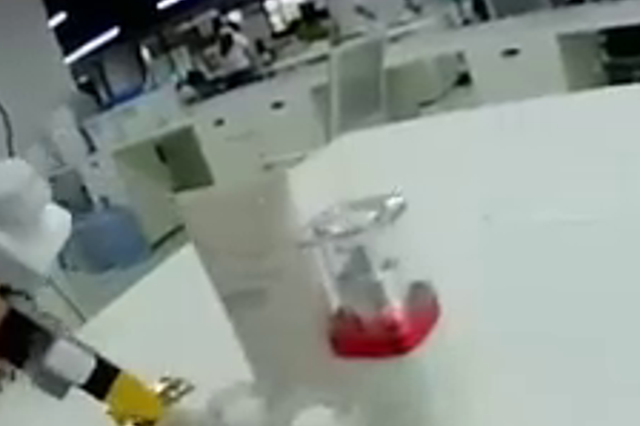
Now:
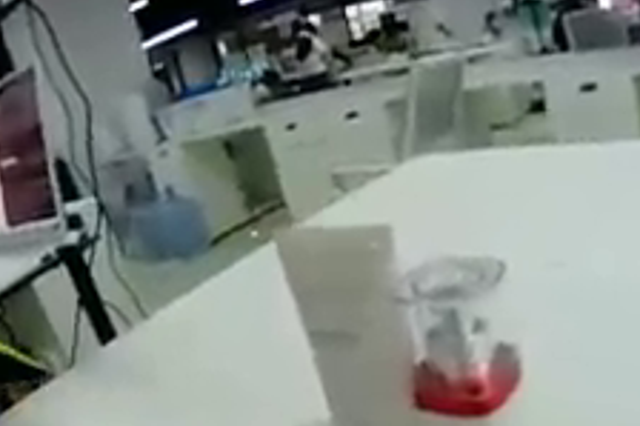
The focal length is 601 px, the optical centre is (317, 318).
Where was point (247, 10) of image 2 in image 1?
[166, 13]
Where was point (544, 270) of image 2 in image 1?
[473, 226]
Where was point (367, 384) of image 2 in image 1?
[281, 337]
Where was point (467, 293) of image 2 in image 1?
[371, 229]
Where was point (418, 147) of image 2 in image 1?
[344, 127]
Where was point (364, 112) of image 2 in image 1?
[290, 101]
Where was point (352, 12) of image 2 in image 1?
[272, 5]
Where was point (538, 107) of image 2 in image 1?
[464, 79]
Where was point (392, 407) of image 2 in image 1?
[311, 358]
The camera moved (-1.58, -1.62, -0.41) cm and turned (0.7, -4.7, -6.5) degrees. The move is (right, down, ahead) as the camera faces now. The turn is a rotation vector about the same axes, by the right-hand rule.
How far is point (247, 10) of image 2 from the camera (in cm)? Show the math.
In image 1: (166, 13)
Lens distortion: too large to triangulate
Estimated depth ~ 511.9 cm
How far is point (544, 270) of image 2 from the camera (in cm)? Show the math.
In image 1: (473, 226)
Lens distortion: too large to triangulate
Estimated depth ~ 58.4 cm
